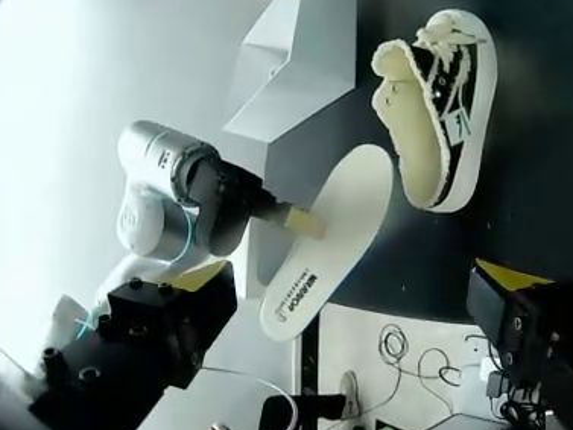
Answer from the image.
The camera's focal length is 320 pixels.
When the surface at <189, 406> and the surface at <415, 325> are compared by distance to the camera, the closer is the surface at <415, 325>.
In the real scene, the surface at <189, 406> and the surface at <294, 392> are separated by 2.2 ft, point to point.
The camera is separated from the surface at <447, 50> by 0.9 ft.
